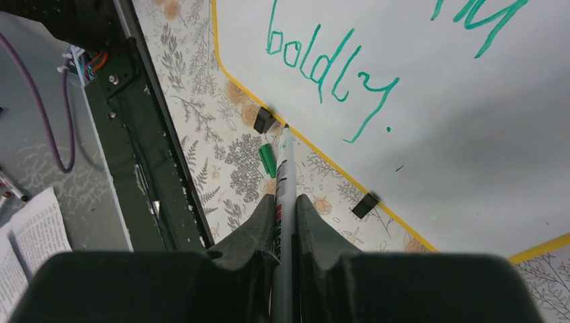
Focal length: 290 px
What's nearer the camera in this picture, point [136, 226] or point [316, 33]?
Point [316, 33]
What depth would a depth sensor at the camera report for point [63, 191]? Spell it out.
Forty-nine centimetres
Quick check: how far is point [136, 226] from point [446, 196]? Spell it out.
Forty centimetres
